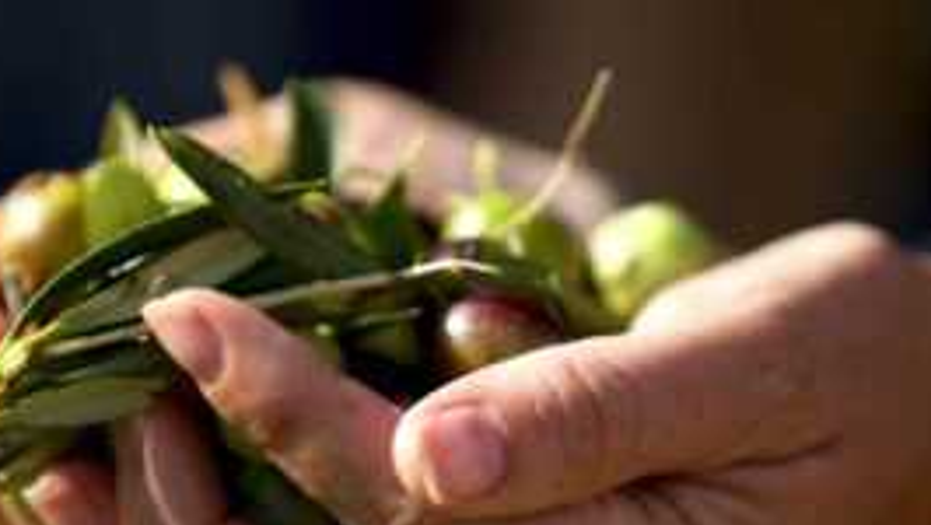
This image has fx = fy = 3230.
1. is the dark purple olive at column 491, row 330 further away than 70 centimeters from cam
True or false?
false
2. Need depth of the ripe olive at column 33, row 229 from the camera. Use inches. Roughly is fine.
roughly 22 inches
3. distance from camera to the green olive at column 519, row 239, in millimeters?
roughly 570 millimeters
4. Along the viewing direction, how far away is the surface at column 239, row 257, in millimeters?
roughly 525 millimeters
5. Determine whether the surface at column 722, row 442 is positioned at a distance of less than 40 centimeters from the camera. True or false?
false
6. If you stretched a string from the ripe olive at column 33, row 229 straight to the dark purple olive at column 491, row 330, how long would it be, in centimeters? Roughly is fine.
roughly 8 centimeters
